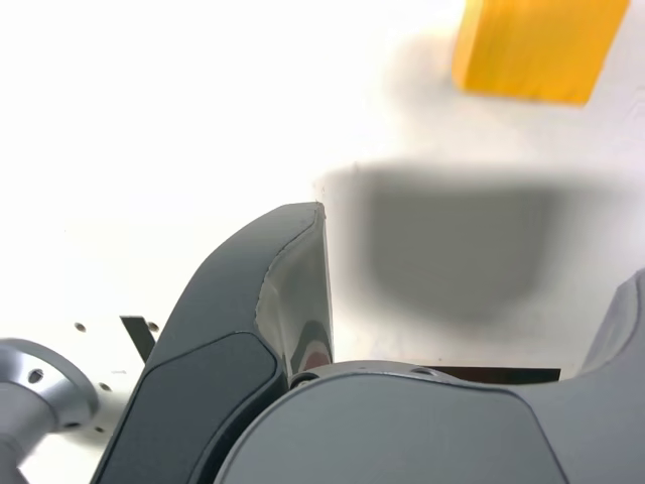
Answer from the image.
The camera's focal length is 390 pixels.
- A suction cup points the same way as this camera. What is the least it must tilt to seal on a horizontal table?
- ~32 degrees
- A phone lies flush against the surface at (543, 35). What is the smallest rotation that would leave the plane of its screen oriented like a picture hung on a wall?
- ~88 degrees
